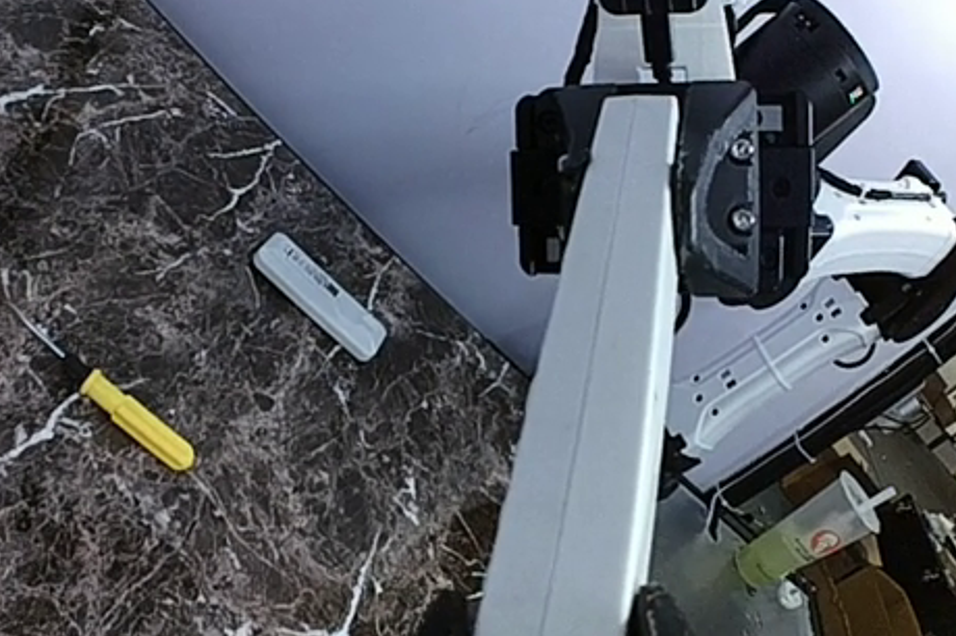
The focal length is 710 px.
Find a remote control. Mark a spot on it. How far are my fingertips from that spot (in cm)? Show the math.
Where the fingertips would meet: at (554, 617), depth: about 9.2 cm
Remote control: at (279, 258), depth: about 56.9 cm
Forward = object depth - fingertip depth = 56.9 - 9.2 = 47.7 cm
Right of the fingertips: about -21.7 cm
Down from the fingertips: about -3.8 cm
Total distance = sqrt(forward^2 + right^2 + down^2) = sqrt(47.7^2 + (-21.7)^2 + (-3.8)^2) = 52.5 cm
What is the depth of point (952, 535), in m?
3.296
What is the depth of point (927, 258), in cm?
46.8
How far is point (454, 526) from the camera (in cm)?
53.5
